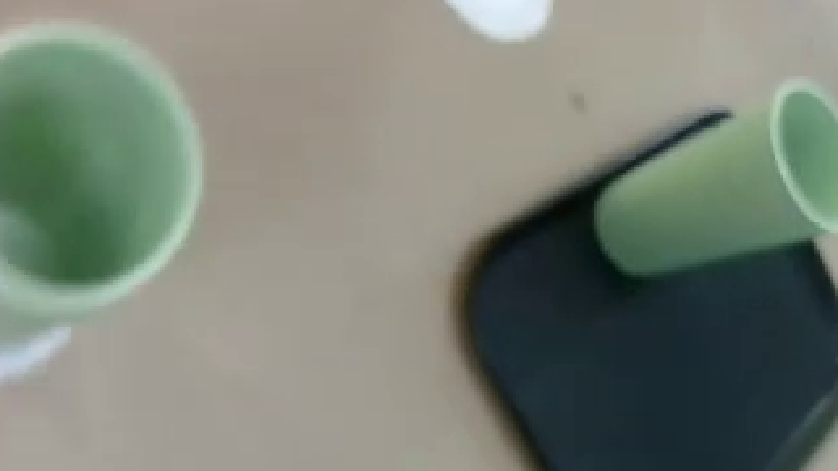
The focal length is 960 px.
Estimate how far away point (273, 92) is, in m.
0.493
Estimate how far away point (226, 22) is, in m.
0.484
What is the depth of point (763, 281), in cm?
71.7
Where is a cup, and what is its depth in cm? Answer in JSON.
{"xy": [771, 179], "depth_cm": 50.3}
